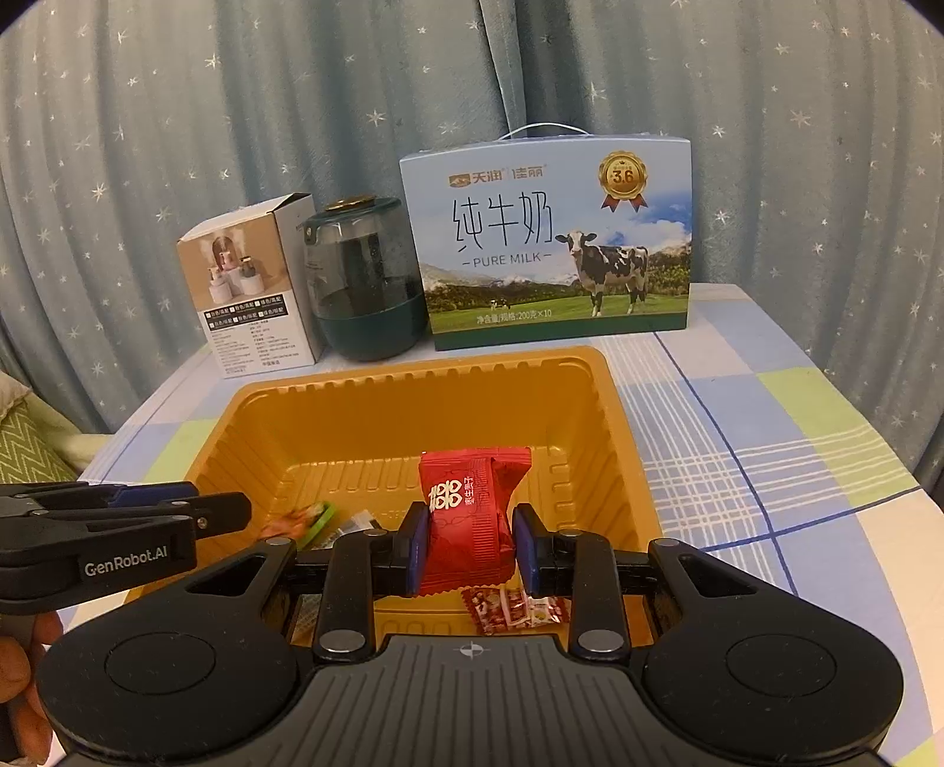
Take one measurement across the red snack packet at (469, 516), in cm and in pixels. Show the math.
Physical size ~ 4.8 cm
Edges: (463, 588), (476, 448)
Apparent size = sqrt((476 - 463)**2 + (588 - 448)**2) = 141 px
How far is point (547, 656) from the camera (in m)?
0.054
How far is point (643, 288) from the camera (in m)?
0.406
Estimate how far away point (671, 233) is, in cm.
37.1
